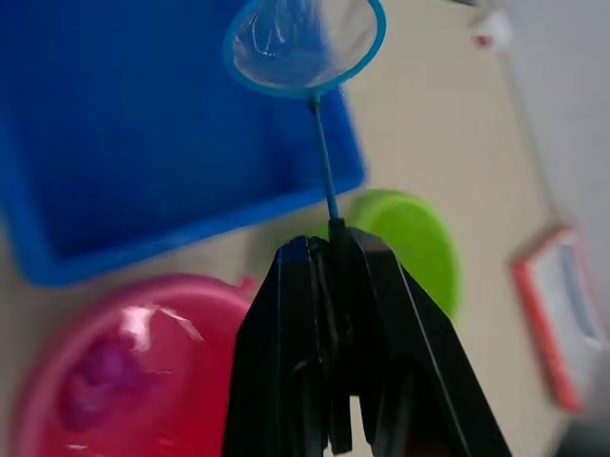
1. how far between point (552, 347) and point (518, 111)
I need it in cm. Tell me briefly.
approx 35 centimeters
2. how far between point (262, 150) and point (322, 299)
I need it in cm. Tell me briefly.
approx 21 centimeters
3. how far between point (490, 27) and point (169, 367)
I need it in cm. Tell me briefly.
approx 62 centimeters
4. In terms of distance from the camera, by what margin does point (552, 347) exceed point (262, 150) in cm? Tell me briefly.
Close to 23 centimeters.
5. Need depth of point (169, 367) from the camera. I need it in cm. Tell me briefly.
Close to 21 centimeters.
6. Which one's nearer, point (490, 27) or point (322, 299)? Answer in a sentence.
Point (322, 299) is closer.
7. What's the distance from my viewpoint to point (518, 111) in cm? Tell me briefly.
Looks like 57 centimeters.
